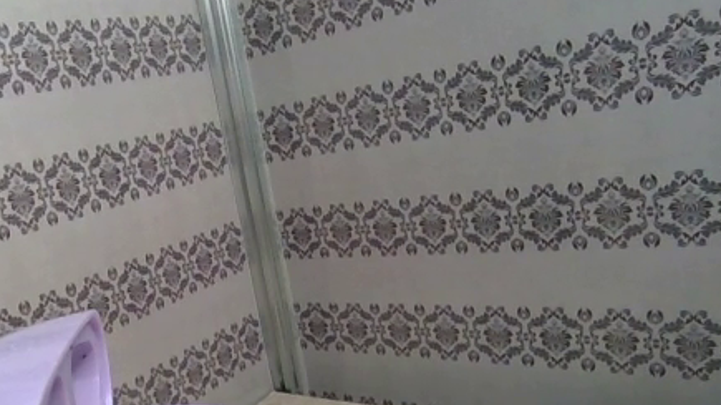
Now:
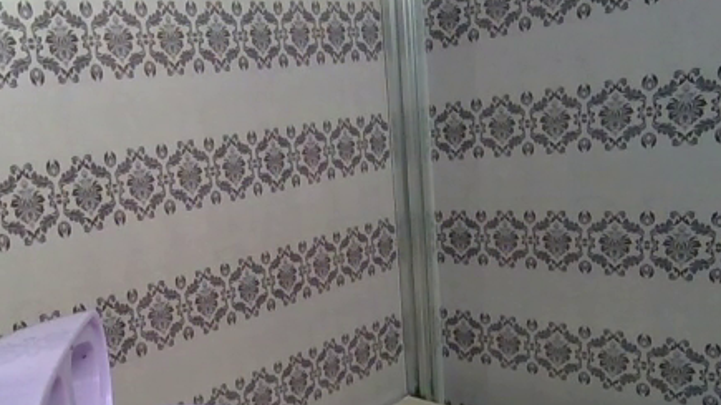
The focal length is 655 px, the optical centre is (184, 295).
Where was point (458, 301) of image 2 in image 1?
[308, 294]
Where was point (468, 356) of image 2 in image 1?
[324, 345]
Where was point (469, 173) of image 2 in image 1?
[302, 171]
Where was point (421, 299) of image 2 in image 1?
[275, 296]
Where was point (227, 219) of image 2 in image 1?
[67, 239]
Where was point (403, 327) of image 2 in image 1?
[261, 326]
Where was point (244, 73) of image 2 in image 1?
[67, 92]
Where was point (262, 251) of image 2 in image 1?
[108, 267]
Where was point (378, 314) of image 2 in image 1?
[235, 316]
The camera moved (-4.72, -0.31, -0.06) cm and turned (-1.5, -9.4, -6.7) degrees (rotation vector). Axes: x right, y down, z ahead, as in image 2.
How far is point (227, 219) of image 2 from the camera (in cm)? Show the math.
In image 1: (67, 239)
Lens distortion: small
With the camera's turn undone = (67, 239) rotated by (1.5, 9.4, 6.7) degrees = (183, 216)
Parallax in x = 183 - 227 = -44 px
Pixels from centre = 183 - 184 = -1 px
Depth = (focal length * move right - pixels from centre * move ahead) / parallax = (655 * (-4.72) - (-1) * (-0.06)) / (-44) = (-3091.6 - 0.06) / (-44) = -3091.66 / (-44) = 70.3 cm
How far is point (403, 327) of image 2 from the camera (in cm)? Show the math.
In image 1: (261, 326)
Lens distortion: small
With the camera's turn undone = (261, 326) rotated by (1.5, 9.4, 6.7) degrees = (369, 325)
Parallax in x = 369 - 403 = -34 px
Pixels from centre = 369 - 184 = 185 px
Depth = (focal length * move right - pixels from centre * move ahead) / parallax = (655 * (-4.72) - 185 * (-0.06)) / (-34) = (-3091.6 - (-11.1)) / (-34) = -3080.5 / (-34) = 90.6 cm
